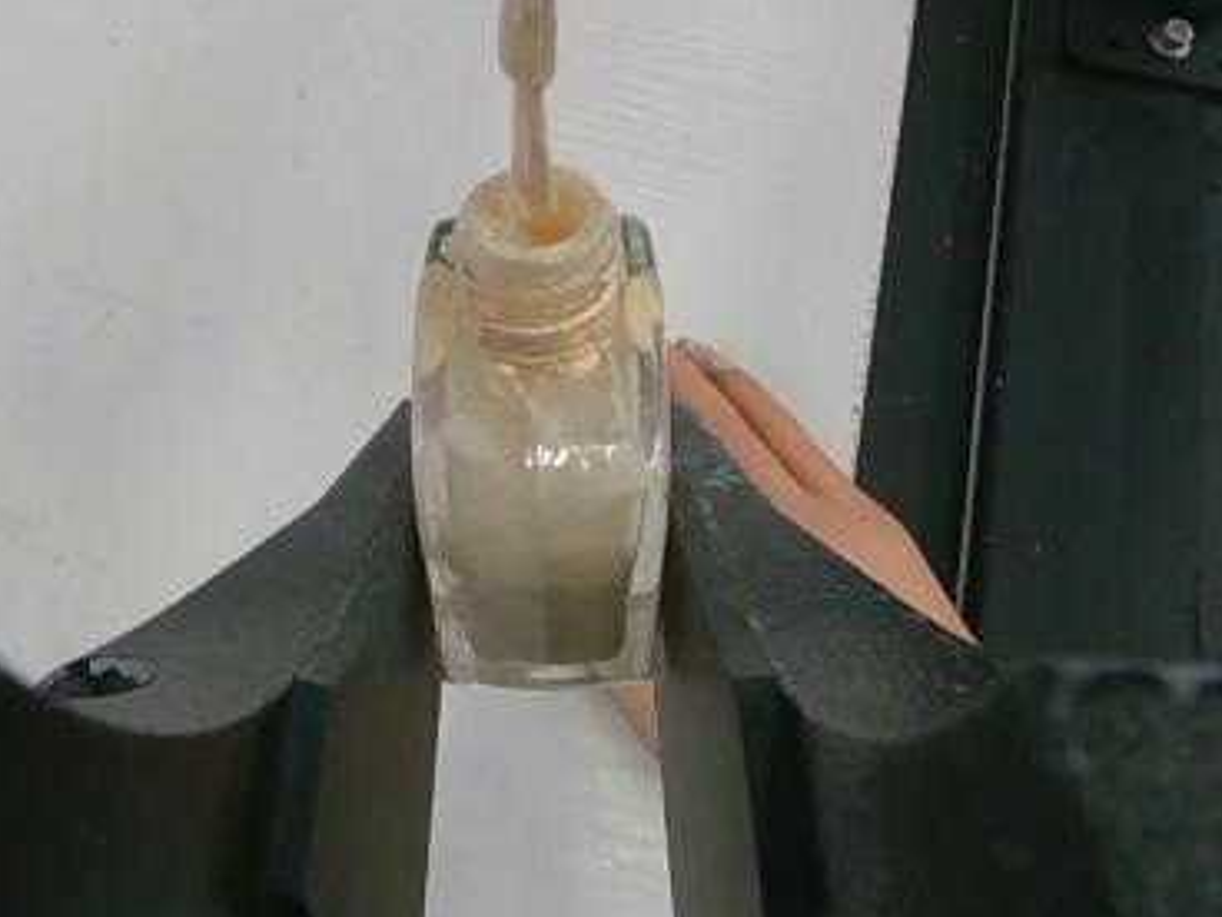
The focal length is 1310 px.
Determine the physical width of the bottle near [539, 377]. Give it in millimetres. 21 millimetres
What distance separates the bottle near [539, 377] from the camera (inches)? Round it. 4 inches
